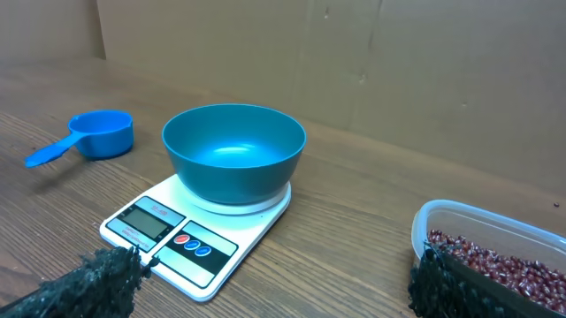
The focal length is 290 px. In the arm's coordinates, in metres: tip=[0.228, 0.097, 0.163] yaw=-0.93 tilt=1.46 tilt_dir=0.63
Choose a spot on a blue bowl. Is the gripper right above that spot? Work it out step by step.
Blue bowl: pixel (234, 142)
Where the gripper would land: below the image
Gap right in the image ≈ -0.054 m
Gap up in the image ≈ 0.309 m
Image right, in the arm's axes = (cos(yaw), sin(yaw)) = (cos(-0.93), sin(-0.93)) = (0.598, -0.802)
Image up, in the arm's axes = (-sin(yaw), cos(yaw)) = (0.802, 0.598)
Move = gap right * image right + gap up * image up = -0.054 * (0.598, -0.802) + 0.309 * (0.802, 0.598) = (0.216, 0.228) m
New position = tip + move = (0.228, 0.097) + (0.216, 0.228) = (0.444, 0.325) m
Length of the move = sqrt(0.216^2 + 0.228^2) = 0.314 m
Lined up (within 0.02 m)? 0.314 >= 0.02, so no
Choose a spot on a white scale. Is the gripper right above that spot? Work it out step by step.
White scale: pixel (199, 233)
Where the gripper would land: below the image
Gap right in the image ≈ -0.069 m
Gap up in the image ≈ 0.156 m
Image right, in the arm's axes = (cos(yaw), sin(yaw)) = (cos(-0.93), sin(-0.93)) = (0.598, -0.802)
Image up, in the arm's axes = (-sin(yaw), cos(yaw)) = (0.802, 0.598)
Move = gap right * image right + gap up * image up = -0.069 * (0.598, -0.802) + 0.156 * (0.802, 0.598) = (0.084, 0.149) m
New position = tip + move = (0.228, 0.097) + (0.084, 0.149) = (0.312, 0.246) m
Length of the move = sqrt(0.084^2 + 0.149^2) = 0.171 m
Lined up (within 0.02 m)? 0.171 >= 0.02, so no
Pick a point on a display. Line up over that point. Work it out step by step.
Display: pixel (140, 220)
Where the gripper would land: below the image
Gap right in the image ≈ -0.138 m
Gap up in the image ≈ 0.171 m
Image right, in the arm's axes = (cos(yaw), sin(yaw)) = (cos(-0.93), sin(-0.93)) = (0.598, -0.802)
Image up, in the arm's axes = (-sin(yaw), cos(yaw)) = (0.802, 0.598)
Move = gap right * image right + gap up * image up = -0.138 * (0.598, -0.802) + 0.171 * (0.802, 0.598) = (0.055, 0.213) m
New position = tip + move = (0.228, 0.097) + (0.055, 0.213) = (0.283, 0.310) m
Length of the move = sqrt(0.055^2 + 0.213^2) = 0.220 m
Already lined up (within 0.02 m)? 0.220 >= 0.02, so no
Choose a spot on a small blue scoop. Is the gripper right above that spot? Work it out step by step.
Small blue scoop: pixel (99, 142)
Where the gripper would land: below the image
Gap right in the image ≈ -0.253 m
Gap up in the image ≈ 0.308 m
Image right, in the arm's axes = (cos(yaw), sin(yaw)) = (cos(-0.93), sin(-0.93)) = (0.598, -0.802)
Image up, in the arm's axes = (-sin(yaw), cos(yaw)) = (0.802, 0.598)
Move = gap right * image right + gap up * image up = -0.253 * (0.598, -0.802) + 0.308 * (0.802, 0.598) = (0.096, 0.387) m
New position = tip + move = (0.228, 0.097) + (0.096, 0.387) = (0.324, 0.484) m
Length of the move = sqrt(0.096^2 + 0.387^2) = 0.399 m
Lined up (within 0.02 m)? 0.399 >= 0.02, so no
